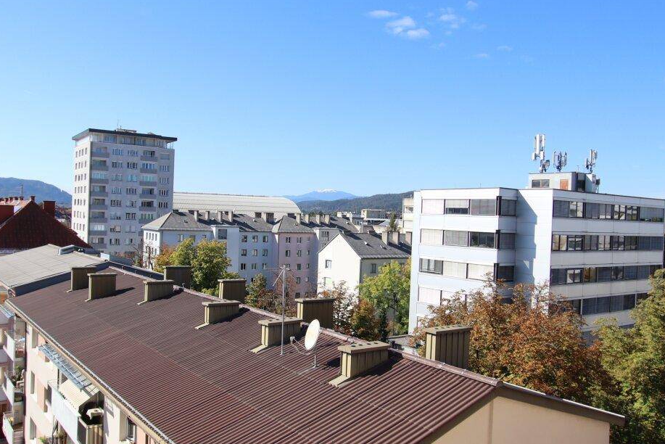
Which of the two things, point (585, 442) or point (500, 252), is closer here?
point (585, 442)

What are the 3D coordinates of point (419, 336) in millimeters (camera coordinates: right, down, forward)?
(4042, 5394, 27719)

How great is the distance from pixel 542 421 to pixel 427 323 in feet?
76.4

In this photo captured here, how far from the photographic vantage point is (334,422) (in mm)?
11447

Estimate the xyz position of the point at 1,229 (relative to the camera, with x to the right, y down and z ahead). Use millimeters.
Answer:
(-27643, 681, 48275)

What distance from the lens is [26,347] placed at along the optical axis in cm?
2763

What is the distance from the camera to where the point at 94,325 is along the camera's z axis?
21.1 m

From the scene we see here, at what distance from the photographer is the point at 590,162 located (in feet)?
181

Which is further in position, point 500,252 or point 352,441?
point 500,252

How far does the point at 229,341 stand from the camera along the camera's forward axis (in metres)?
16.8

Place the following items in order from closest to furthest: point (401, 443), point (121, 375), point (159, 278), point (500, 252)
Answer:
point (401, 443), point (121, 375), point (159, 278), point (500, 252)

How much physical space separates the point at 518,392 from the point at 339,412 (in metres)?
3.75

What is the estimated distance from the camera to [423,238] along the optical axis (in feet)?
168

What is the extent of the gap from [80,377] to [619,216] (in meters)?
45.3

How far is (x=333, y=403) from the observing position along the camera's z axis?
12.2m

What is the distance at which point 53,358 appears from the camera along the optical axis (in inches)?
800

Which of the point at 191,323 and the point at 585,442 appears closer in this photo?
the point at 585,442

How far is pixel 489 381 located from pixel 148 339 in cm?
1104

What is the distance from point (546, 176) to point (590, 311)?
12.1 meters

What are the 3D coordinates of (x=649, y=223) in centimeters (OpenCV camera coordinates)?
(2785, 13, 5270)

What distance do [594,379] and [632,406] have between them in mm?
1608

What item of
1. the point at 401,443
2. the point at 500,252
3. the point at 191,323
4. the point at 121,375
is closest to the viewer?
the point at 401,443

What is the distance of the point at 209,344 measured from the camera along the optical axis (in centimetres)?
1682
